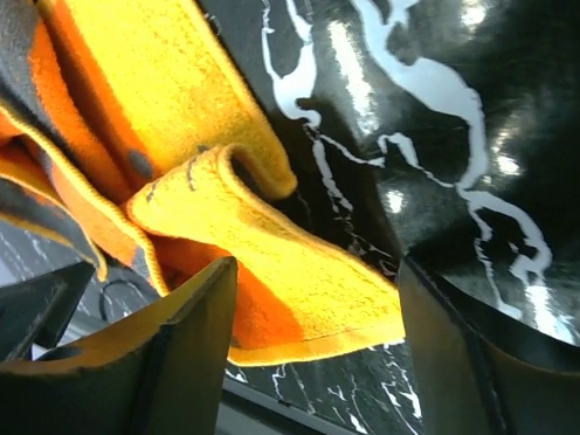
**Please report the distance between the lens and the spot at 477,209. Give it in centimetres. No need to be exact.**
12 cm

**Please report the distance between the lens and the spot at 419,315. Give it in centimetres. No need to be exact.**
12 cm

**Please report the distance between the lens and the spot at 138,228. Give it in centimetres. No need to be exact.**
20 cm

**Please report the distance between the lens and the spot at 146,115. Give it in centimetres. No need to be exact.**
20 cm

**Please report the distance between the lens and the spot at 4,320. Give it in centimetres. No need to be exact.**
30 cm

